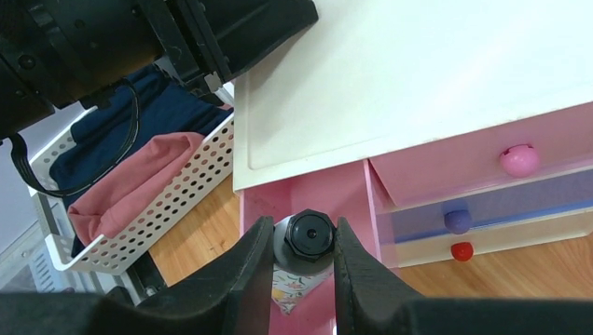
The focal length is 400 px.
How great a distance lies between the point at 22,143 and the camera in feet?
0.68

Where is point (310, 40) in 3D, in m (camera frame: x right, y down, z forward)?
(0.009, -0.080, 0.252)

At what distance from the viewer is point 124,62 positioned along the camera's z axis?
0.19 meters

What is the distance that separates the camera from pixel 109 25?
18.1 centimetres

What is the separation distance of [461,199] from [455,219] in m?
0.03

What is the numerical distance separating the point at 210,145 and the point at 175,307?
1.392ft

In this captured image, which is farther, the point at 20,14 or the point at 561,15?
the point at 561,15

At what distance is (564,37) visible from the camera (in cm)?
18.6

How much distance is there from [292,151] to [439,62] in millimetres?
91

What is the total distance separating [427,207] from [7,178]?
0.58 metres

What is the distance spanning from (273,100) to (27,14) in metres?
0.12

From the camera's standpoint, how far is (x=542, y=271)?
349 mm

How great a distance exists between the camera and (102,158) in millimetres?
567

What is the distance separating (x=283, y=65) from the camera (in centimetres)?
25.1

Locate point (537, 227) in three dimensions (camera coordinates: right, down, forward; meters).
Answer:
(0.206, 0.051, 0.327)

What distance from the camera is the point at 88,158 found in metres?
0.58

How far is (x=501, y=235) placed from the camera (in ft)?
1.12

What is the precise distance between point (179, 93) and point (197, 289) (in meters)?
0.52

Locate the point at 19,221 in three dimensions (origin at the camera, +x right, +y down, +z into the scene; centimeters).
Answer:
(-42.1, 8.3, 62.7)

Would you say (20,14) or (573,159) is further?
(573,159)

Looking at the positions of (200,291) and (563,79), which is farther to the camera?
(563,79)

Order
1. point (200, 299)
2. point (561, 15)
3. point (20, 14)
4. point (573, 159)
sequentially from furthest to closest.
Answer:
point (573, 159) → point (561, 15) → point (20, 14) → point (200, 299)

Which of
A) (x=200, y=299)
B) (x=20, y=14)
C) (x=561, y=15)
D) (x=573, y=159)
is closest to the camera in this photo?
(x=200, y=299)
